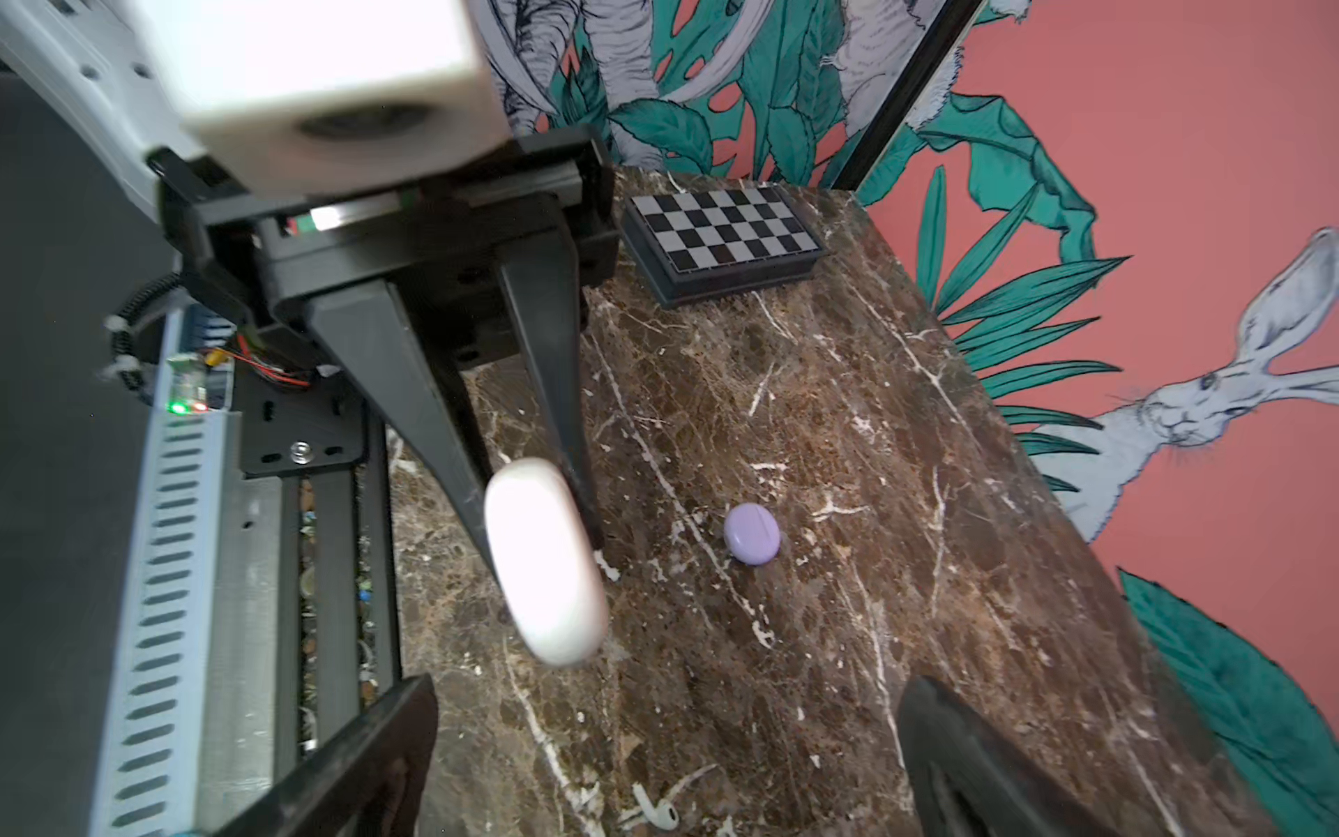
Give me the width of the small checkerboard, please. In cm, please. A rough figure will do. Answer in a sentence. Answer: The estimated width of the small checkerboard is 13 cm.
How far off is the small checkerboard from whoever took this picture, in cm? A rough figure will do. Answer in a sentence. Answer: Along the camera's viewing axis, the small checkerboard is 54 cm out.
